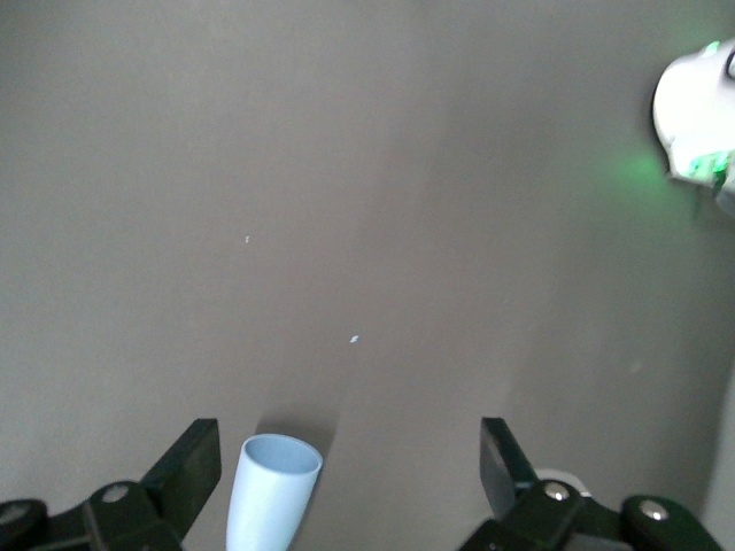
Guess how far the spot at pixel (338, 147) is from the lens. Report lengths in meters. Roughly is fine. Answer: 0.49 m
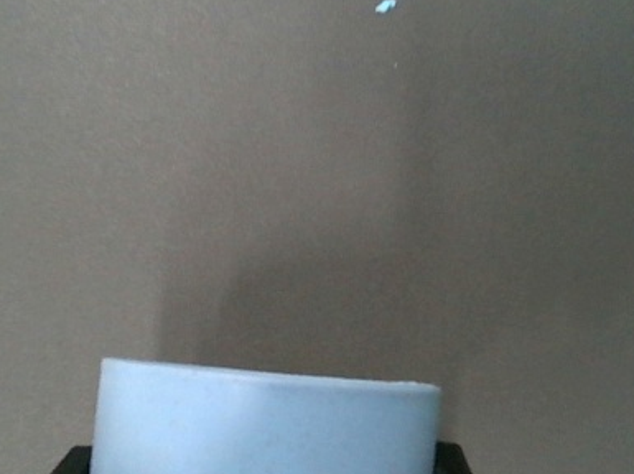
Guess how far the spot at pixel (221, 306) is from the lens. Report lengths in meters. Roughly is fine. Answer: 0.20 m
